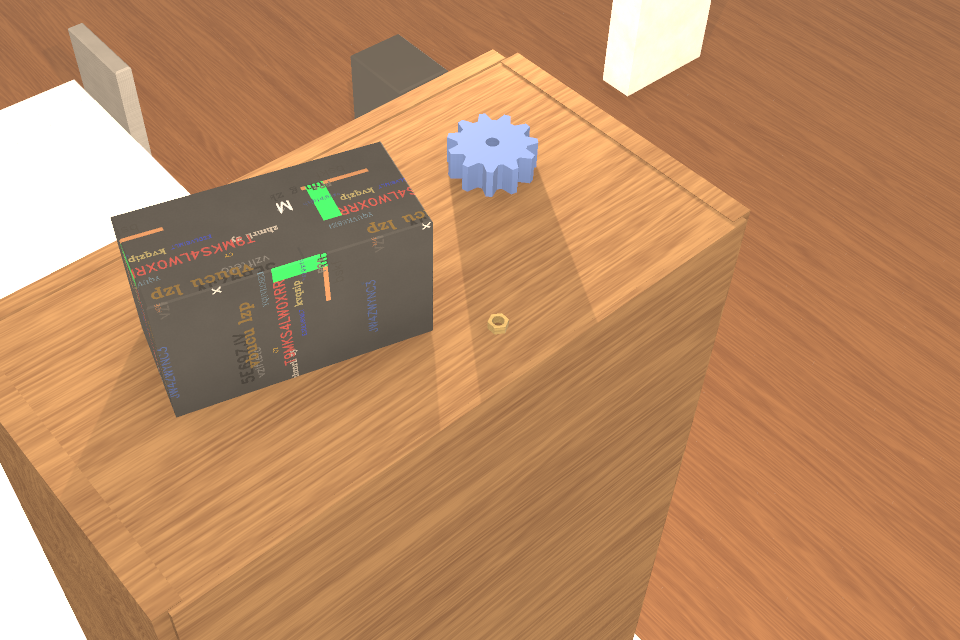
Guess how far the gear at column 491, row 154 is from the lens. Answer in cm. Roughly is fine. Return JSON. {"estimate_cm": 66}
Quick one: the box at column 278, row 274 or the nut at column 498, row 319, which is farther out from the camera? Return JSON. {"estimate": "nut"}
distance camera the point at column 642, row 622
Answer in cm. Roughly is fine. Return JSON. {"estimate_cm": 212}
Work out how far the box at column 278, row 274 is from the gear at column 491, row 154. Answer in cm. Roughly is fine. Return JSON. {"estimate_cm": 19}
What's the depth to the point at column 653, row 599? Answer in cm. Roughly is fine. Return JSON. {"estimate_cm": 216}
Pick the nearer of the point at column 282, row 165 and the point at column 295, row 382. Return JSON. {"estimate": "point at column 295, row 382"}
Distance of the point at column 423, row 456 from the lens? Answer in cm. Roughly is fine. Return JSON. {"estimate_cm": 56}
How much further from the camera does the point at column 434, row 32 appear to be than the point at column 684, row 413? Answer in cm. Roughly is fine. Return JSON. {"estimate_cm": 255}
